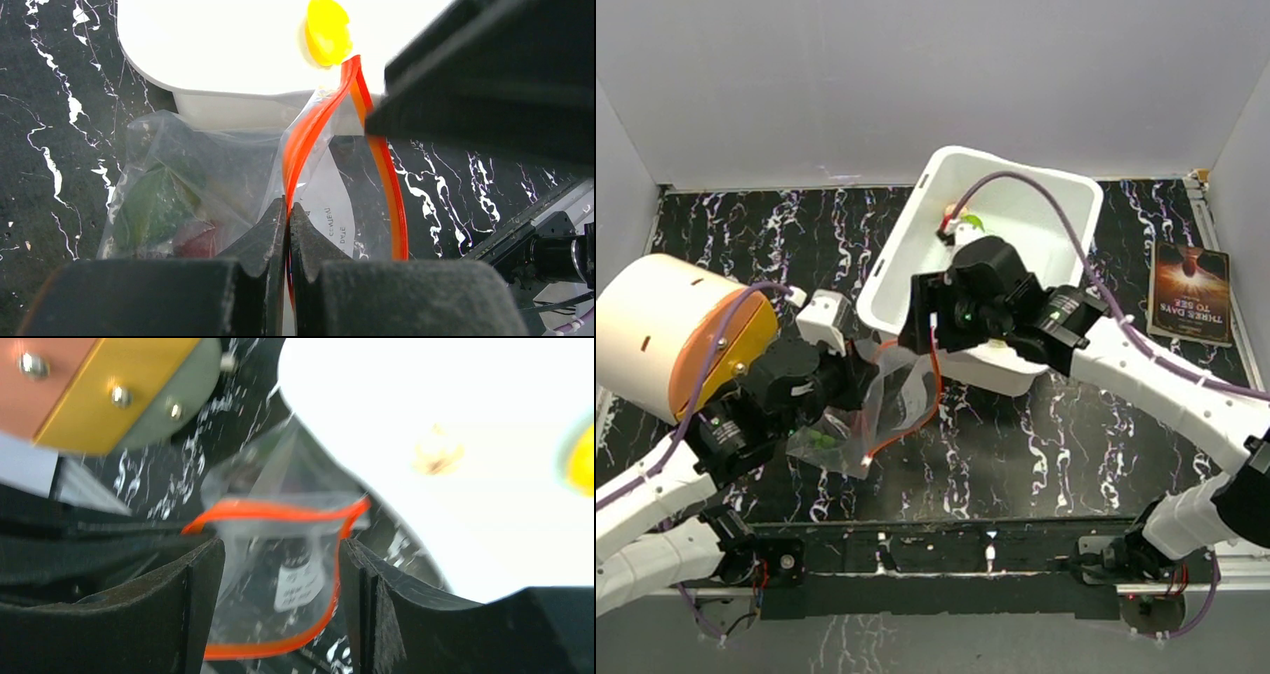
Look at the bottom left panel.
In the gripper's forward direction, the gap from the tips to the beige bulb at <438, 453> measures 5.0 inches.
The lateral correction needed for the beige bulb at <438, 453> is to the right.
